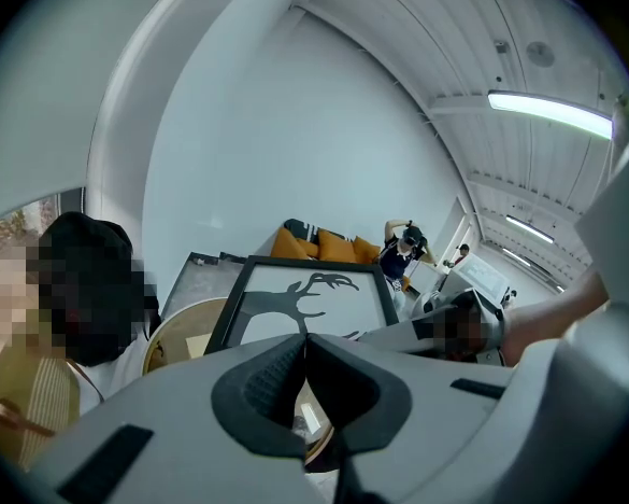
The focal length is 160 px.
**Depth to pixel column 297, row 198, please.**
About 1.67 m.

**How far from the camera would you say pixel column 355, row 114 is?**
About 1.47 m.

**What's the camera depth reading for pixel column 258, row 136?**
About 1.24 m.

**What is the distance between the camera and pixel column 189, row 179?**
About 1.09 m.

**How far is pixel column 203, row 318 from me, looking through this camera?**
About 0.52 m.

